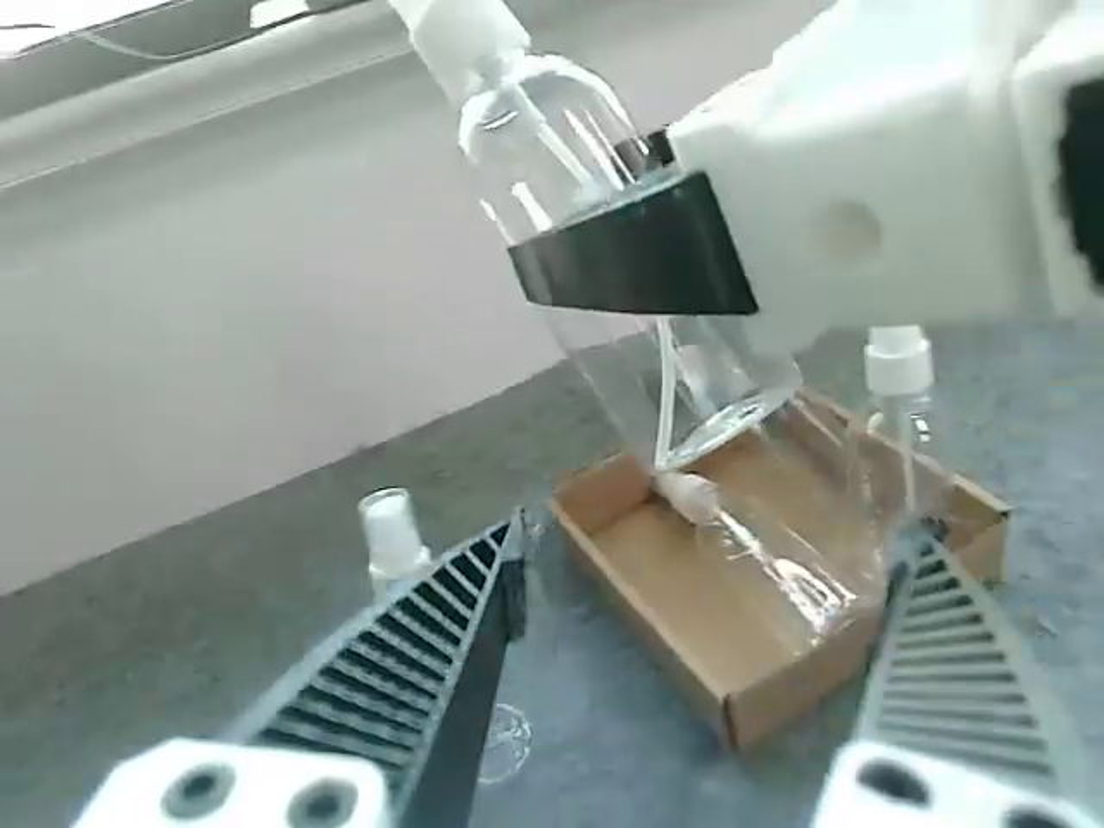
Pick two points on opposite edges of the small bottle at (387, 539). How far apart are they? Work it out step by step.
Physical size ~ 1.8 cm
Endpoints: (367, 546), (418, 529)
Size in the image = sqrt((418 - 367)**2 + (546 - 529)**2) = 54 px
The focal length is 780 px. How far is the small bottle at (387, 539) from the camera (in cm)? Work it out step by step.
Depth = focal length * physical size / size in the image = 780 * 1.8 / 54 = 26.0 cm
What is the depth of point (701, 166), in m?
0.114
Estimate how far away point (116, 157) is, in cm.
42.9
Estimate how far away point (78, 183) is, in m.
0.430
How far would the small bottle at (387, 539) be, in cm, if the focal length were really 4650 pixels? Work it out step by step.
Depth = focal length * physical size / size in the image = 4650 * 1.8 / 54 = 155.0 cm
